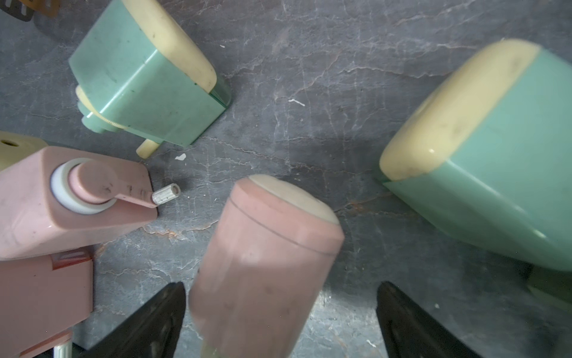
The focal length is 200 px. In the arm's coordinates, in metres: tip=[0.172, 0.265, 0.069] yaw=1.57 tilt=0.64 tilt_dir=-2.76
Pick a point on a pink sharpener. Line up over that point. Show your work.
Pink sharpener: at (265, 257)
Going straight down, the gripper lands at: (281, 292)
Offset right in the image ≈ 0.000 m
Offset up in the image ≈ 0.020 m
Image right, in the arm's axes = (cos(yaw), sin(yaw)) = (cos(1.57), sin(1.57)) = (0.001, 1.000)
Image up, in the arm's axes = (-sin(yaw), cos(yaw)) = (-1.000, 0.001)
Move = offset right · image right + offset up · image up = 0.000 · (0.001, 1.000) + 0.020 · (-1.000, 0.001) = (-0.020, 0.000) m
Target = tip + move = (0.172, 0.265) + (-0.020, 0.000) = (0.152, 0.265) m
Distance to move = √((-0.020)² + 0.000²) = 0.02000 m
Lined up to begin with (within 0.02 m)? 0.02000 ≥ 0.02, so no
